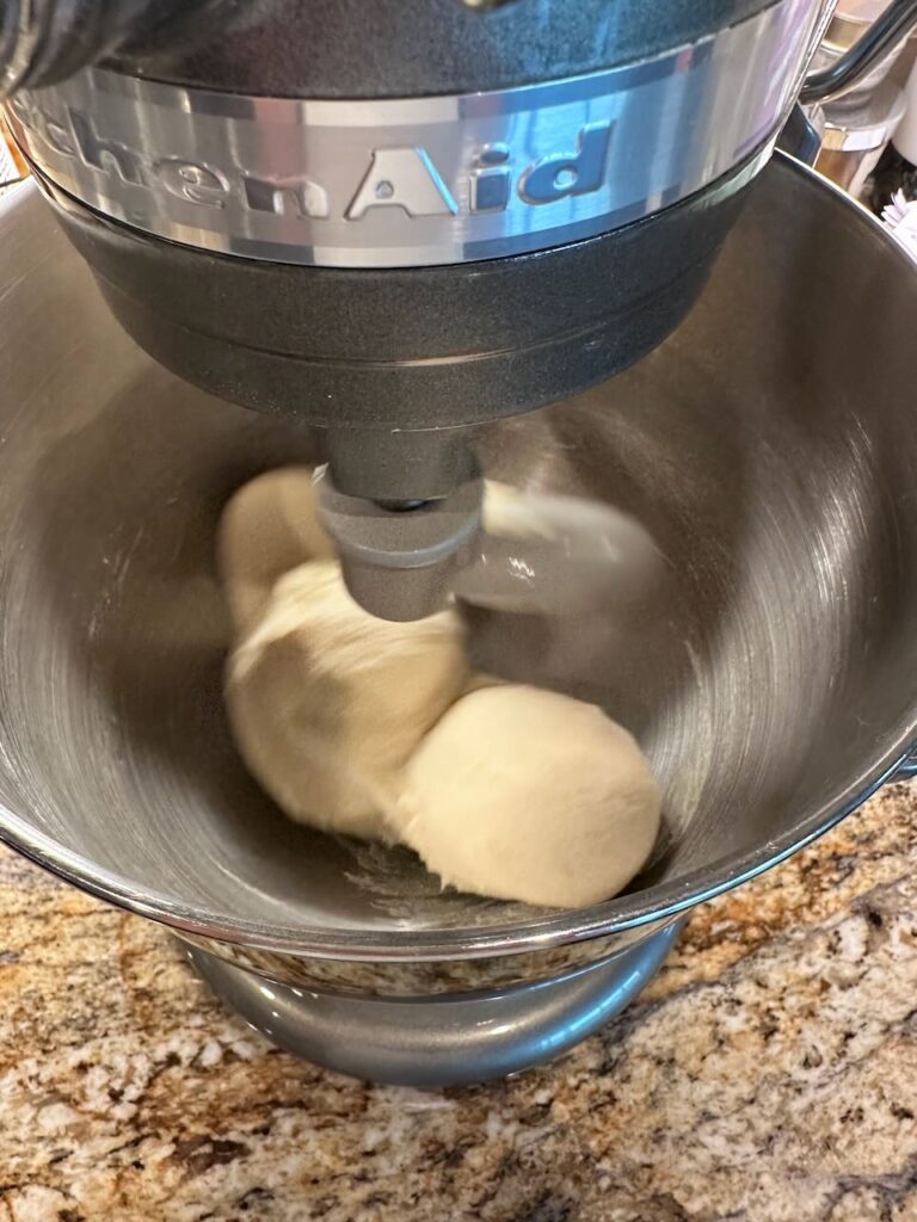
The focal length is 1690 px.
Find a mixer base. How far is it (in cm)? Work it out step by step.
Position in the image: (441, 1020)
Edges: (216, 995), (646, 983)
Apparent span = sqrt((646 - 216)**2 + (995 - 983)**2) = 430 px
Real span ~ 16.3 cm
Depth = focal length * real span / apparent span = 1690 * 16.3 / 430 = 64.1 cm
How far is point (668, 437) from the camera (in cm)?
78.7
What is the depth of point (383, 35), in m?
0.414
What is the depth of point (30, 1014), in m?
0.657
